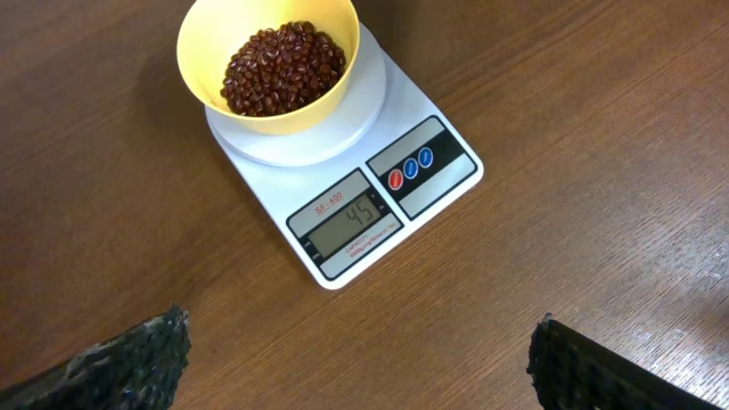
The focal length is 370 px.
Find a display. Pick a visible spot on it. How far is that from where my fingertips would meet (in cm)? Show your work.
Where the fingertips would meet: pixel (361, 336), depth ≈ 9.5 cm
Display: pixel (358, 215), depth ≈ 27.2 cm
Forward = object depth - fingertip depth = 27.2 - 9.5 = 17.7 cm
Right of the fingertips ≈ -0.4 cm
Down from the fingertips ≈ -2.7 cm
Total distance = sqrt(forward^2 + right^2 + down^2) = sqrt(17.7^2 + (-0.4)^2 + (-2.7)^2) = 17.9 cm
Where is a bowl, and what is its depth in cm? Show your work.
Pixel: (221, 22)
Opposite edges: (179, 67), (352, 67)
Size in the image = 352 - 179 = 173 px
True size ≈ 11.6 cm
Depth = focal length * true size / size in the image = 370 * 11.6 / 173 = 24.8 cm
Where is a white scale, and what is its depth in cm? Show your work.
Pixel: (353, 180)
Opposite edges: (263, 206), (418, 90)
Size in the image = sqrt((418 - 263)^2 + (206 - 90)^2) = 194 px
True size ≈ 15.1 cm
Depth = focal length * true size / size in the image = 370 * 15.1 / 194 = 28.8 cm
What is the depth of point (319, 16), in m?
0.28
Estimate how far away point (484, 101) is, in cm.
31.6
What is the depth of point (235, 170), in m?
0.30
